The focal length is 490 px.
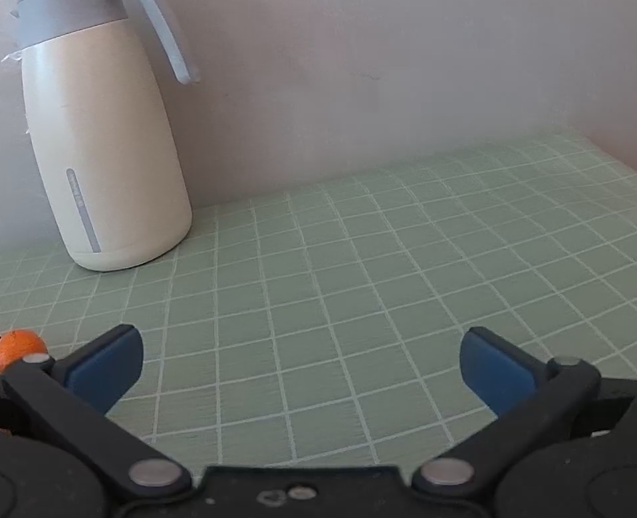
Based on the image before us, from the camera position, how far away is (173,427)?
251mm

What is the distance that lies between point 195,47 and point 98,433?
0.457m

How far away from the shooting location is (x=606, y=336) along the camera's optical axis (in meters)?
0.250

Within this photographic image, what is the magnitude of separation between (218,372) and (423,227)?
0.675ft

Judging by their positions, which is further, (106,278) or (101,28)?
(106,278)

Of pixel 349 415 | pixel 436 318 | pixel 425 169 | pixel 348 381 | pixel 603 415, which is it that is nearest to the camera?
pixel 603 415

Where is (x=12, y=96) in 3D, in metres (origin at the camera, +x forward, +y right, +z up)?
(0.435, -0.326, 0.167)

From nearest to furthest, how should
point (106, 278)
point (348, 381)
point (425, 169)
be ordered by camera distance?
point (348, 381), point (106, 278), point (425, 169)

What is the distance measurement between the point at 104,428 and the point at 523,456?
6.2 cm

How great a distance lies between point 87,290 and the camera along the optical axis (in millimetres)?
388

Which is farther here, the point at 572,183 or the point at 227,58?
the point at 227,58

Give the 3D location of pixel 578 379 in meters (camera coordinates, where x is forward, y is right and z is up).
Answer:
(0.083, 0.049, -0.024)

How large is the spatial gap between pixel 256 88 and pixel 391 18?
0.519 feet

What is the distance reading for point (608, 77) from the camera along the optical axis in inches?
20.79

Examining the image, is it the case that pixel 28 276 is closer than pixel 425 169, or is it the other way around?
pixel 28 276

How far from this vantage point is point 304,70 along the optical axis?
0.477 metres

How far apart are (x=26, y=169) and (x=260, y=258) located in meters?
0.303

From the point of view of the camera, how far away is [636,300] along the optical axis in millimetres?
267

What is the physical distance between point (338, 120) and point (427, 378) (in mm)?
327

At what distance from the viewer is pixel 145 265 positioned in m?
0.412

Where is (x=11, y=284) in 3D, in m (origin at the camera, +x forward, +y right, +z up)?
(0.415, -0.296, -0.031)

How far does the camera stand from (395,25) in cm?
46.8

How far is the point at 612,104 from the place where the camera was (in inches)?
21.49
